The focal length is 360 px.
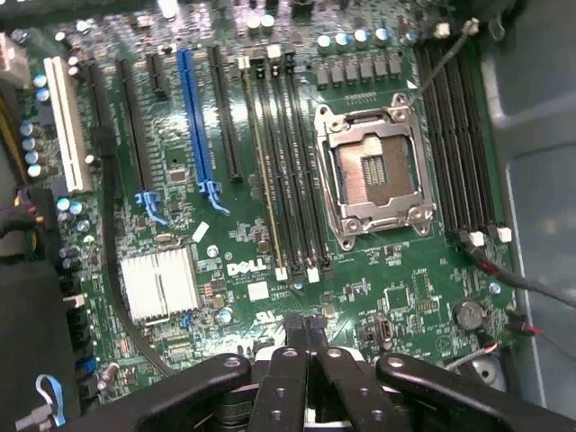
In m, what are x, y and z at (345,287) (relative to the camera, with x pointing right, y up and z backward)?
(0.041, -0.047, -0.250)

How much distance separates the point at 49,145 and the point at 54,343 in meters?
0.130

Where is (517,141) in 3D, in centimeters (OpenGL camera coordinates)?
(15.6, 5.3, -23.7)

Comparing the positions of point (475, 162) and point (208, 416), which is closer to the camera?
point (208, 416)

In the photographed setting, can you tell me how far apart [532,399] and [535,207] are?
0.489 feet

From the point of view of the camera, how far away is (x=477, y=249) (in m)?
0.234

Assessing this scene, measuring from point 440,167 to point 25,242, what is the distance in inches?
10.71

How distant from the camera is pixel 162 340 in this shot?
0.243 metres

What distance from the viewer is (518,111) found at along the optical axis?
0.768 feet

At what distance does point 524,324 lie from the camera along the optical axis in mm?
244

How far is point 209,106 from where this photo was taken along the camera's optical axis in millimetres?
244

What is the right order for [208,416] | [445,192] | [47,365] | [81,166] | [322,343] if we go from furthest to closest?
1. [445,192]
2. [81,166]
3. [47,365]
4. [322,343]
5. [208,416]

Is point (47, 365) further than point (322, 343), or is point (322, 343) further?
point (47, 365)

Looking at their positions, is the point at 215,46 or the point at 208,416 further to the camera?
the point at 215,46

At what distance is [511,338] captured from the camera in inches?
10.24

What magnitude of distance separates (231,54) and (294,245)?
0.139m

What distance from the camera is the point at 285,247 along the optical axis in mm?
245

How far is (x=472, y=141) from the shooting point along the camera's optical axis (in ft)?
0.833

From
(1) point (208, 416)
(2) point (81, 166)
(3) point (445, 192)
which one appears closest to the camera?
(1) point (208, 416)

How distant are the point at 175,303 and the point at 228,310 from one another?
35 millimetres

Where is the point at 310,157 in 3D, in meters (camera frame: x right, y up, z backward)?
(0.016, 0.044, -0.247)

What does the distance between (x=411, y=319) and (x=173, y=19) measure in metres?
0.269

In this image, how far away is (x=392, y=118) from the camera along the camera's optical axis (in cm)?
24.7
